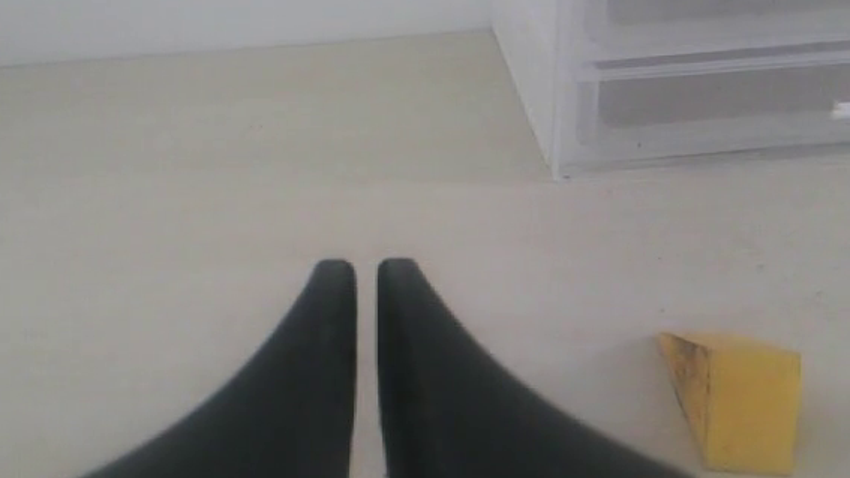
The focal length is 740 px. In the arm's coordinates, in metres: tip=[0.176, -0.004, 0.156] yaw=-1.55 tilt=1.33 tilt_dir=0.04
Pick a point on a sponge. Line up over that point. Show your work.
Sponge: at (739, 399)
Going straight down, the gripper lands: below the image
Error right in the image ~ 0.130 m
Error up in the image ~ 0.099 m
Image right, in the arm's axes = (cos(yaw), sin(yaw)) = (cos(-1.55), sin(-1.55)) = (0.021, -1.000)
Image up, in the arm's axes = (-sin(yaw), cos(yaw)) = (1.000, 0.021)
Move = error right * image right + error up * image up = 0.130 * (0.021, -1.000) + 0.099 * (1.000, 0.021) = (0.102, -0.128) m
Target = tip + move = (0.176, -0.004) + (0.102, -0.128) = (0.278, -0.132) m
Distance to move = sqrt(0.102**2 + (-0.128)**2) = 0.164 m
Lined up before moving (within 0.02 m)? 0.164 >= 0.02, so no
